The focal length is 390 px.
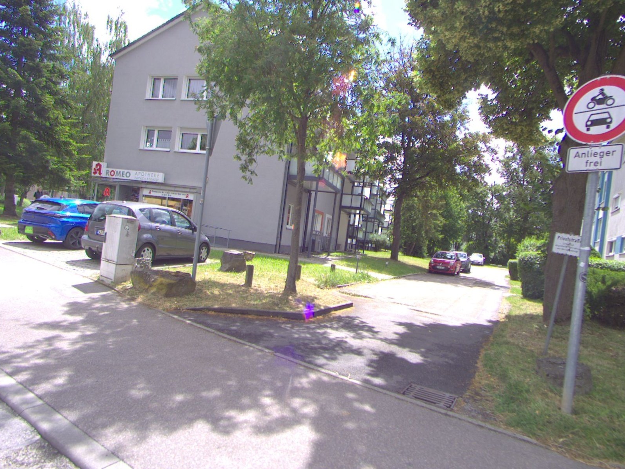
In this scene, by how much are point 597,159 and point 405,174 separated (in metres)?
24.5

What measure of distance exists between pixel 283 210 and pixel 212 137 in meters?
12.2

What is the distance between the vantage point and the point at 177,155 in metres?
21.2

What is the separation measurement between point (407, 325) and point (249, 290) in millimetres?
3317

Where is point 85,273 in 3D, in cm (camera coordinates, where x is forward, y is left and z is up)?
(807, 479, -80)

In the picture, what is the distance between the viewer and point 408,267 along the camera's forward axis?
24659mm

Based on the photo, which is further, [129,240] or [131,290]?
[129,240]

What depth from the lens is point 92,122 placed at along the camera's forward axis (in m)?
27.5

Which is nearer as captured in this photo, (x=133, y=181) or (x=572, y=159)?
(x=572, y=159)

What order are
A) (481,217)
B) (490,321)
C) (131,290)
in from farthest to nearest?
1. (481,217)
2. (490,321)
3. (131,290)

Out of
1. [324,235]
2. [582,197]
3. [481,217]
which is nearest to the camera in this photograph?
[582,197]

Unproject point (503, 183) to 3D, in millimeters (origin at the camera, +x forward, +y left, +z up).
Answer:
(64534, -31651, 8072)

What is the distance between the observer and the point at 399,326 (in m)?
7.22

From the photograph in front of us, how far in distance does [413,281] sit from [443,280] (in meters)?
3.38

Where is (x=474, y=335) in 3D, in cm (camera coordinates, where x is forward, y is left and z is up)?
(727, -307, -184)

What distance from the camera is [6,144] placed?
20372 millimetres

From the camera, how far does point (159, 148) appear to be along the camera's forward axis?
866 inches

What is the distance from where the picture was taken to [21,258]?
8.94m

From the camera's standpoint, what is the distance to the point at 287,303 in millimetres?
7174

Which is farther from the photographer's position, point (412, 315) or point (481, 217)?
point (481, 217)

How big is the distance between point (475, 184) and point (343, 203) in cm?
1067

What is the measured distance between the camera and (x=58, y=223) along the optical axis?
35.8ft

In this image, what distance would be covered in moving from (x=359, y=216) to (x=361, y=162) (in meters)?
29.9
